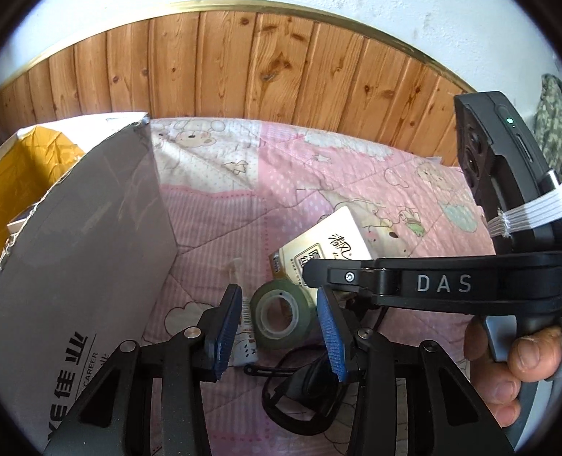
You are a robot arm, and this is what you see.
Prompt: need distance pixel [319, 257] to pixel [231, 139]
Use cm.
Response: around 23.6 centimetres

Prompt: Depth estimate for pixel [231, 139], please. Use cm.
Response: around 29.9 centimetres

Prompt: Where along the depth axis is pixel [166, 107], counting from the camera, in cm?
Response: around 31.4 centimetres

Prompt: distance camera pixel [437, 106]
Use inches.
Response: around 12.7 inches

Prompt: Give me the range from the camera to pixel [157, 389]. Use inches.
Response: around 3.8 inches

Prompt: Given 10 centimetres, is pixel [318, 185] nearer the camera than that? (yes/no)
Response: no

